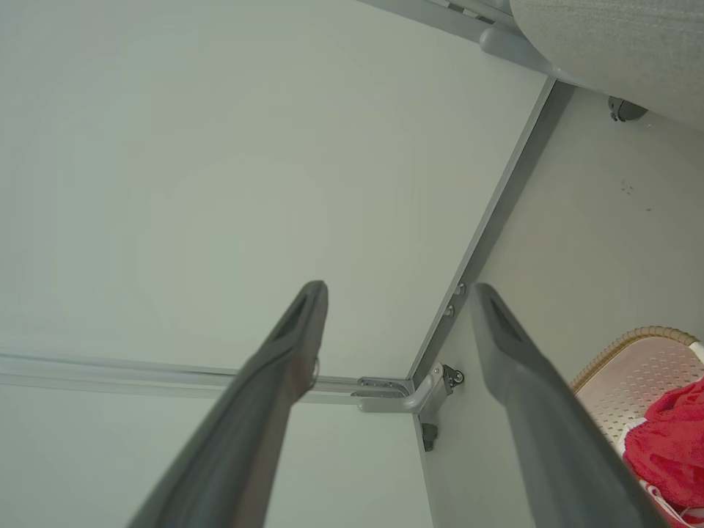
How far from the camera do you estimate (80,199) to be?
765mm

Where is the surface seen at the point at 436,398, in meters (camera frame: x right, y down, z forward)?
(0.254, 0.404, 1.059)

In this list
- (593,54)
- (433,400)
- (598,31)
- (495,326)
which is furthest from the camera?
(433,400)

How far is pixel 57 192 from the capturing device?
2.473 ft

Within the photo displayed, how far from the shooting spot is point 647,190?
504mm

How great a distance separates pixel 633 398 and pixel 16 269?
120.3cm

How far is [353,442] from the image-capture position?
0.957 m

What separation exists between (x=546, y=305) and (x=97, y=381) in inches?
42.80

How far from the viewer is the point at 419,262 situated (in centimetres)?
90.8

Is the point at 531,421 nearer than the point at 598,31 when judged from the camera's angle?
Yes

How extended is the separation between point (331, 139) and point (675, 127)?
57.2 centimetres

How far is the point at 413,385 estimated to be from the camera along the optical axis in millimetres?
1187

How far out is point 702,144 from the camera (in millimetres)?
429

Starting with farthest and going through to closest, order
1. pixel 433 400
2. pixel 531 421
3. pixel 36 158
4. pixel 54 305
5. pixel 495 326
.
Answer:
1. pixel 433 400
2. pixel 54 305
3. pixel 36 158
4. pixel 495 326
5. pixel 531 421

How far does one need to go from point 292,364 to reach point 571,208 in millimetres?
732

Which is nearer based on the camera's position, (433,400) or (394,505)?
(394,505)

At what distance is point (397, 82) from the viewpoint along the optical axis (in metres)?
0.667

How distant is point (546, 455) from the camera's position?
62mm

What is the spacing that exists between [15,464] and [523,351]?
1.091m

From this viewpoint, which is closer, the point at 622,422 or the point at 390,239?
the point at 622,422

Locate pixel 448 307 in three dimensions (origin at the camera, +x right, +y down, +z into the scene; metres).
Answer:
(0.294, 0.134, 1.072)

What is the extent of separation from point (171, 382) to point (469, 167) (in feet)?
3.103

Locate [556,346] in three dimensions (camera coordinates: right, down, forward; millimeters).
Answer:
(389, 157, 648)
